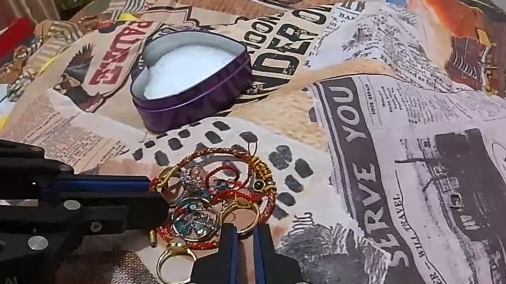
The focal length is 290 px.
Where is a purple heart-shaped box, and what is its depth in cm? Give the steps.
Position in the image: (215, 93)
Edge pixels: (131, 94), (249, 55)
Size in pixels = √((249 - 131)² + (94 - 55)²) = 124 px
Actual size ≈ 9.9 cm
Depth = focal length × actual size / size in pixels = 290 × 9.9 / 124 = 23.2 cm
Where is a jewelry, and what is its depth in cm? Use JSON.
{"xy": [176, 249], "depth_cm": 12.6}
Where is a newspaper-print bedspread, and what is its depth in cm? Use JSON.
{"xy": [397, 108], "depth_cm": 17.8}
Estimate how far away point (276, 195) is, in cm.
14.5
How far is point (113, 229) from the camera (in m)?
0.11
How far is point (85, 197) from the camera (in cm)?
11.1
